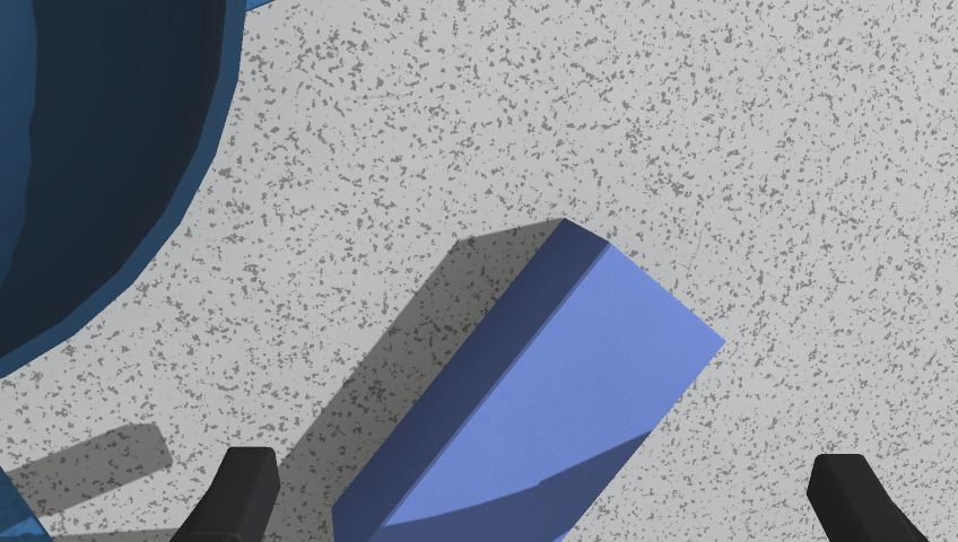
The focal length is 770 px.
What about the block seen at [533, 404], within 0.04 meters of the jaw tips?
Yes
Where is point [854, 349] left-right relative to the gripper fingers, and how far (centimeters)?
Something like 9.4 centimeters to the right.
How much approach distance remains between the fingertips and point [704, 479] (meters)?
About 0.047 meters, forward only.
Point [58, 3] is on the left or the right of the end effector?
Left, as far as I can tell.
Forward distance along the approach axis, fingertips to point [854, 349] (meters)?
0.066 meters in the pointing direction.
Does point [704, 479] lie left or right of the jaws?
right
